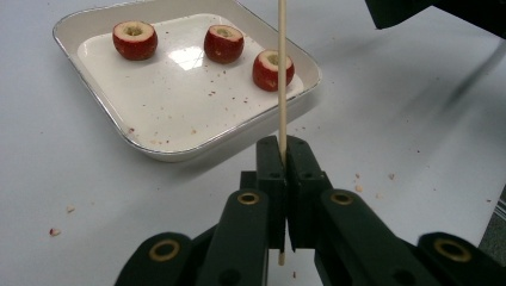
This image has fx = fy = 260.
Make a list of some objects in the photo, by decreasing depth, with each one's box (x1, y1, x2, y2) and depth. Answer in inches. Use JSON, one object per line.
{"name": "red cored apple", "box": [204, 25, 245, 64], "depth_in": 7.5}
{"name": "red cored apple", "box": [252, 50, 295, 92], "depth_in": 7.2}
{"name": "red cored apple", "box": [112, 20, 158, 61], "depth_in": 6.9}
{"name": "white enamel tray", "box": [54, 0, 321, 162], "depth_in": 6.7}

